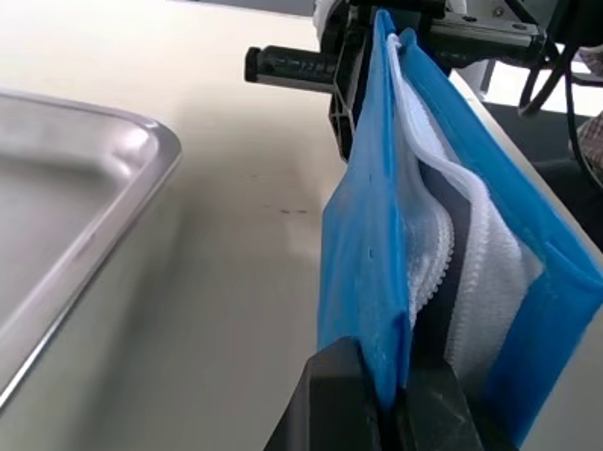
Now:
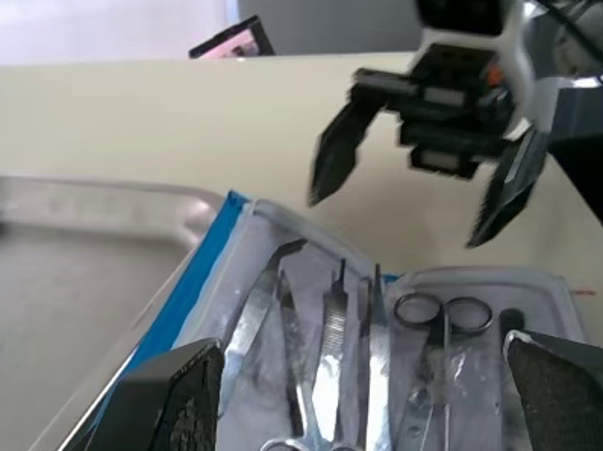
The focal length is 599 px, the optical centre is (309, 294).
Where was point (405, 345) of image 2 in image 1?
hidden
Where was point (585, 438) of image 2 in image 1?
on the gripper
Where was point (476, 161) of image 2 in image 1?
hidden
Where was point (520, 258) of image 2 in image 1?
hidden
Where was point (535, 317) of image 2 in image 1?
hidden
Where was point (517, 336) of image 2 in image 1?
on the gripper
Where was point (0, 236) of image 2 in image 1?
out of view
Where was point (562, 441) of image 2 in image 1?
on the gripper
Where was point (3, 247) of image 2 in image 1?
out of view
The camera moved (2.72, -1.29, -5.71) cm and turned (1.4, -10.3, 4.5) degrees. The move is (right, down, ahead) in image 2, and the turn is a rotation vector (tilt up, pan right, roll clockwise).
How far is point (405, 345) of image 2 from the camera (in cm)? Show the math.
Match in image 1: hidden, so can't triangulate
Estimated depth ~ 26.5 cm
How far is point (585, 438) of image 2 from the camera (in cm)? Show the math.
Match in image 1: it moves with the camera, so can't triangulate
Estimated depth ~ 7.4 cm
